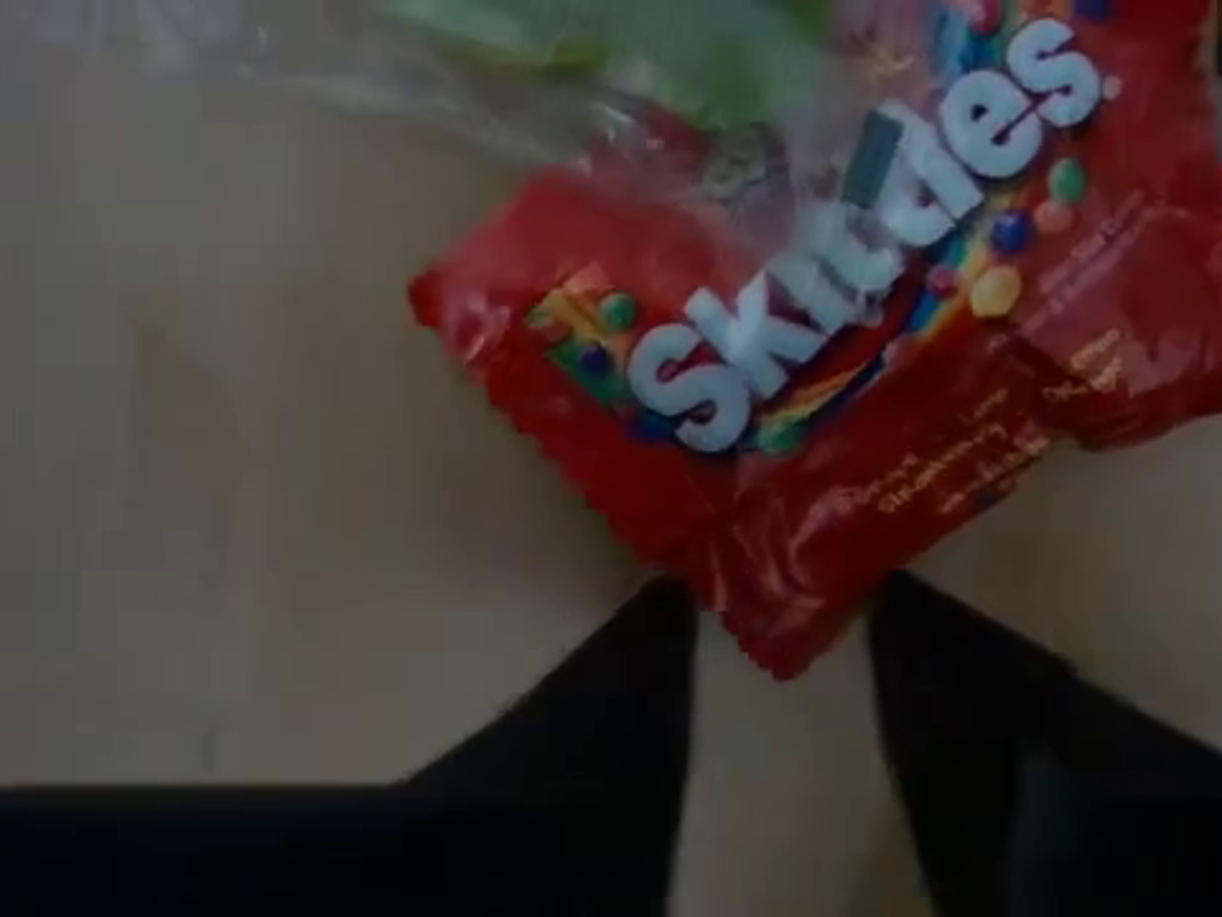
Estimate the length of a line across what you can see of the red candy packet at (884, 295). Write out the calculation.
Real span ≈ 7.5 cm
Edges: (574, 479), (1207, 104)
Apparent span = √((1207 − 574)² + (479 − 104)²) = 736 px
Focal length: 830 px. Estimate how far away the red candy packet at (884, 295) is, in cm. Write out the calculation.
Distance from the camera = focal length × real span / apparent span = 830 × 7.5 / 736 = 8.5 cm
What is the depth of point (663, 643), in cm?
8.3
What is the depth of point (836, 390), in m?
0.085
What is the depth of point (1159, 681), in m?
0.124
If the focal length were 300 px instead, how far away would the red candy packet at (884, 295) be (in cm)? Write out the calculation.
Distance from the camera = focal length × real span / apparent span = 300 × 7.5 / 736 = 3.1 cm
